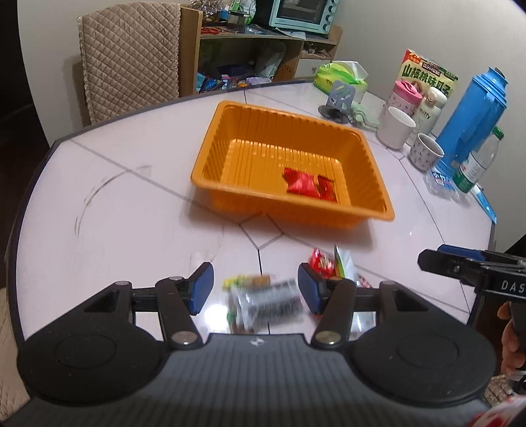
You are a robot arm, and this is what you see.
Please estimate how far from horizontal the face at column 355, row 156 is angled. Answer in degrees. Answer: 78
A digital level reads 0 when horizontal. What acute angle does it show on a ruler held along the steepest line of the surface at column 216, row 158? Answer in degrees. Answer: 75
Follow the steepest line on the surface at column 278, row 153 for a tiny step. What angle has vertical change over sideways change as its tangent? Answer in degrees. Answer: 2
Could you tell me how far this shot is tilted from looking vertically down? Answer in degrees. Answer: 38
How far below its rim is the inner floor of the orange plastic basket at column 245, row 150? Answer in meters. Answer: 0.067
